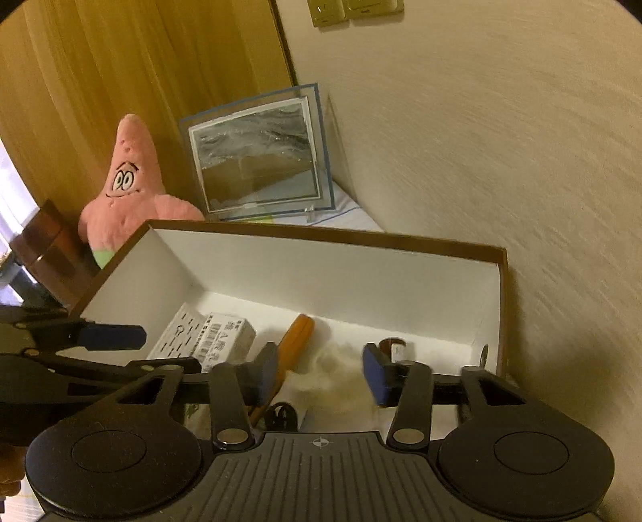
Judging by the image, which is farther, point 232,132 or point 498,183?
point 232,132

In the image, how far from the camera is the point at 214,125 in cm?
36.5

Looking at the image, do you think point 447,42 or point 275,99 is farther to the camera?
point 275,99

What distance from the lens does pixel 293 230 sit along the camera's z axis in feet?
0.70

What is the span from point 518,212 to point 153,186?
0.43m

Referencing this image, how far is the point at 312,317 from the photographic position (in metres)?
0.30

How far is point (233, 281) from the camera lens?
0.31 meters

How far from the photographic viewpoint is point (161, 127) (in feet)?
1.23

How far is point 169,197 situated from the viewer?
14.41 inches

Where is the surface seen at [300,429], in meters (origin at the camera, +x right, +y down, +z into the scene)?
(-0.014, 0.111, 0.204)

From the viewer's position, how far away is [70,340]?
0.450 ft

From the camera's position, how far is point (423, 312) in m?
0.22

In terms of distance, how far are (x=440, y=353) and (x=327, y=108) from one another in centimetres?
33.2

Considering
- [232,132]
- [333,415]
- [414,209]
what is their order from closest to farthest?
[333,415], [414,209], [232,132]

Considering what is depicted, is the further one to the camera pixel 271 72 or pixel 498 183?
pixel 271 72

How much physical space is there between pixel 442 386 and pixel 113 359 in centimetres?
31.6

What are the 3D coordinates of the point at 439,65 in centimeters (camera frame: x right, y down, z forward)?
(7.9, -14.1, 15.0)

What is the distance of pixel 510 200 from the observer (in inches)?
6.14

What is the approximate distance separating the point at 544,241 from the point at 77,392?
0.24 meters

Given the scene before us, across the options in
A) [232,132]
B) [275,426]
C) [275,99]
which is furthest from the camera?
[232,132]

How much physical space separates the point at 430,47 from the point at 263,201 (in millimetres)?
314

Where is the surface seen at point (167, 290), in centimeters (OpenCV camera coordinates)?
(-18.1, 1.3, 32.6)

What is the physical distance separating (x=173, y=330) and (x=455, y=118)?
289 millimetres
